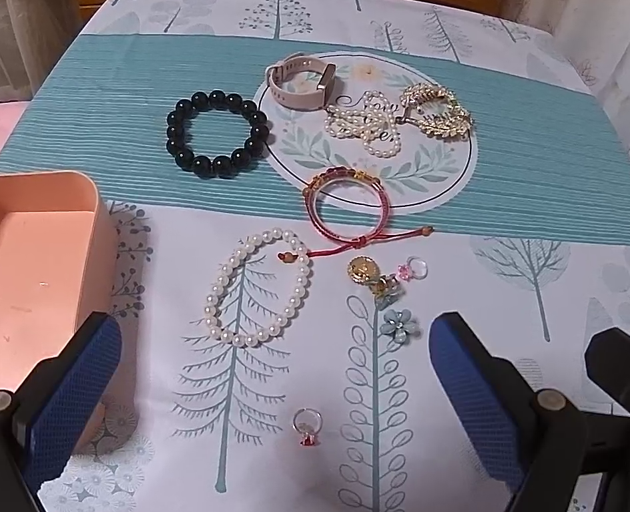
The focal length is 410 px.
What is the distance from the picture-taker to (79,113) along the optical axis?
31.3cm

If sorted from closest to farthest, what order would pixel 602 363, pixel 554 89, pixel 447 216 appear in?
pixel 602 363
pixel 447 216
pixel 554 89

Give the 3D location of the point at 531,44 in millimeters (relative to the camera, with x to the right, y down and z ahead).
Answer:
(320, -286, 471)

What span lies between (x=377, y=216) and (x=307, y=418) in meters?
0.149

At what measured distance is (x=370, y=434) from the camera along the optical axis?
22.1cm

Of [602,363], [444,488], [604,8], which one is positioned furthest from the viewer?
[604,8]

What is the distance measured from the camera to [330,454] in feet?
0.700

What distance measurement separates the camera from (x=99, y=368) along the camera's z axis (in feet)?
0.313

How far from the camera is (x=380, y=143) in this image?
0.332 m

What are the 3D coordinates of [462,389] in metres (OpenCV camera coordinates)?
(0.038, 0.035, 0.098)

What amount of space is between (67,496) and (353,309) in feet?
0.696

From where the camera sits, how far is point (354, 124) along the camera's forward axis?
33.7cm

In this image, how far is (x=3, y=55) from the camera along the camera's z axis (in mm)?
887

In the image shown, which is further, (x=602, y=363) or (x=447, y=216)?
(x=447, y=216)

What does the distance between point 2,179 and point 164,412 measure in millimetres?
198

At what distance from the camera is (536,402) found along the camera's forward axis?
0.252 feet

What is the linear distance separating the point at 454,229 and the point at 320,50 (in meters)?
0.237

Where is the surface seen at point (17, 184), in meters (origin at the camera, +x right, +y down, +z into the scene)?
(-0.211, -0.044, 0.233)

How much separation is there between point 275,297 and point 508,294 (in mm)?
165

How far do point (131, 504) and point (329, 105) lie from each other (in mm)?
328

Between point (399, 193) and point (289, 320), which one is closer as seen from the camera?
point (289, 320)

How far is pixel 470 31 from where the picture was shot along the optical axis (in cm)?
45.8
